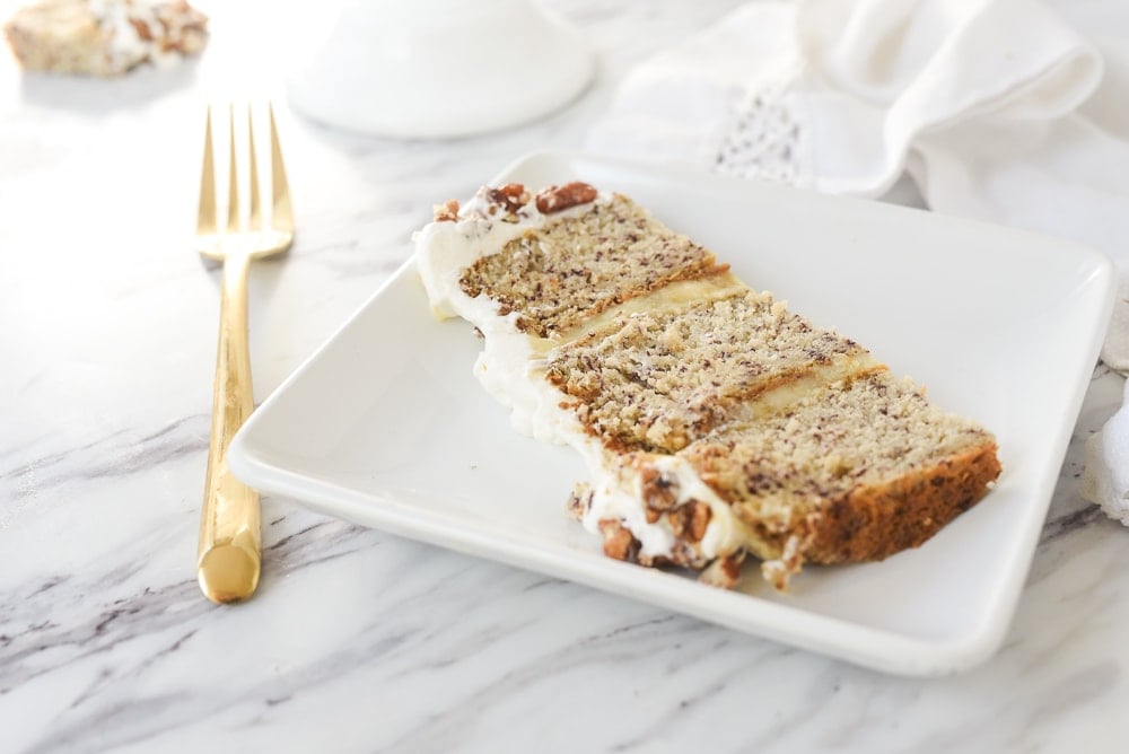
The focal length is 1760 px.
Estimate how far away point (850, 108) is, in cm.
65.2
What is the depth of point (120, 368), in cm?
57.7
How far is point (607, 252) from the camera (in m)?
0.563
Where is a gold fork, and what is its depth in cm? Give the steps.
Pixel: (233, 362)
Endpoints: (222, 599), (250, 108)
Size in pixels = √((250 − 222)² + (599 − 108)²) = 492 px
Real size ≈ 14.7 cm
Distance = focal length × real size / size in pixels = 1760 × 14.7 / 492 = 52.6 cm
